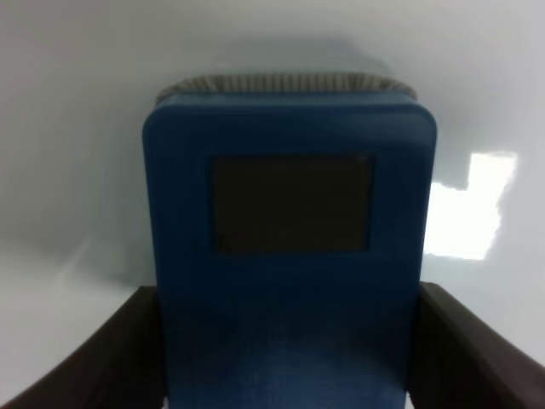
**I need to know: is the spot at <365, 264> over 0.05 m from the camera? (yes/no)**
yes

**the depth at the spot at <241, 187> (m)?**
0.094 m

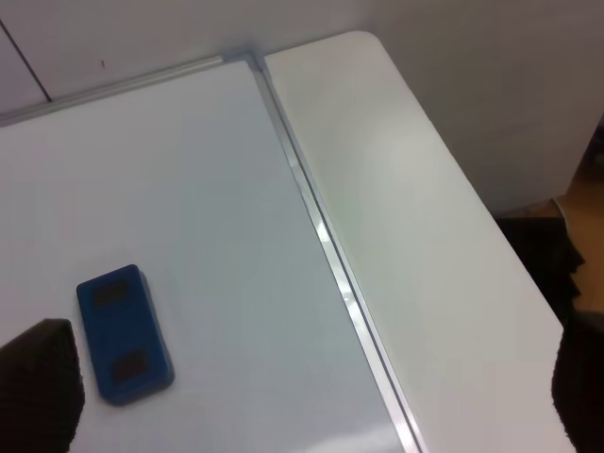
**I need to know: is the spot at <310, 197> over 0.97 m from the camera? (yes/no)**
no

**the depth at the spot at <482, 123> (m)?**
1.009 m

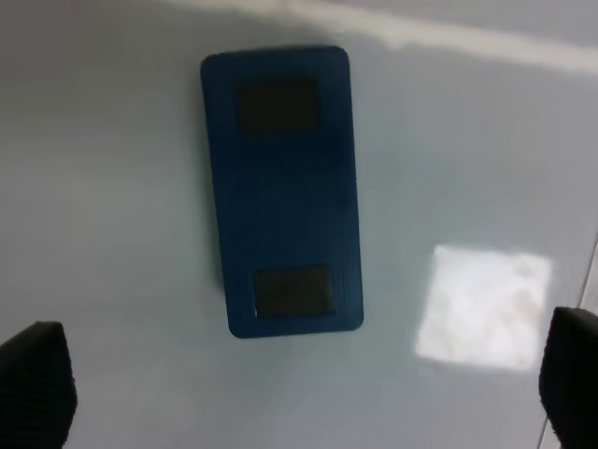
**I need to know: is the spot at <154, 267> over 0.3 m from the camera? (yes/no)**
no

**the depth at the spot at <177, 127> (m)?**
0.225 m

